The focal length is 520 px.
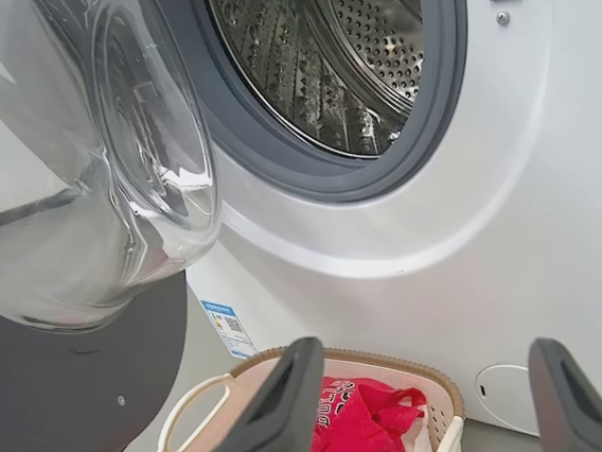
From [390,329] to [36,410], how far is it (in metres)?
0.33

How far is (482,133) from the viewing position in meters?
0.38

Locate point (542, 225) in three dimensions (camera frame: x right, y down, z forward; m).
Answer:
(0.176, -0.003, 0.364)

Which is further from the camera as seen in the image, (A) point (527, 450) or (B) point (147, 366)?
(A) point (527, 450)

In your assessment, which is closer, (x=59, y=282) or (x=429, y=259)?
(x=59, y=282)

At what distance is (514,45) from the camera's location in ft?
1.10

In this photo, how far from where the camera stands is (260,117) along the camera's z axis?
598mm

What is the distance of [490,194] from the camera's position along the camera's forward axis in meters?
0.39

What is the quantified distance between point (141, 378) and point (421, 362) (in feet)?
0.94

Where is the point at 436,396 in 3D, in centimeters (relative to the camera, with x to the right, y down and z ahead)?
(12.7, 16.2, 47.1)

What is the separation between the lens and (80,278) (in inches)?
13.02

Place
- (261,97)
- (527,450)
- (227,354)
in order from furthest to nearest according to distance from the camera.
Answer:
1. (227,354)
2. (261,97)
3. (527,450)

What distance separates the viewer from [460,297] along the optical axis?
0.45 m

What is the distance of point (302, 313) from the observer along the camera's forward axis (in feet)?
2.02

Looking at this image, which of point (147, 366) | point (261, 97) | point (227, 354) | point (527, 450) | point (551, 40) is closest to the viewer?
point (551, 40)

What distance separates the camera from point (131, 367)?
370 millimetres

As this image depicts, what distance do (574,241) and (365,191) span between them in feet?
0.64

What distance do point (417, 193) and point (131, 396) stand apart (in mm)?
269

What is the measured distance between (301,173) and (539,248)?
0.25m

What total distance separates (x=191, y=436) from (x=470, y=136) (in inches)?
15.76

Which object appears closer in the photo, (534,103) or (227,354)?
(534,103)

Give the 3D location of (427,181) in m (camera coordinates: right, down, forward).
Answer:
(0.105, -0.037, 0.436)

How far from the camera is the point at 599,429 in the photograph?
0.07 meters
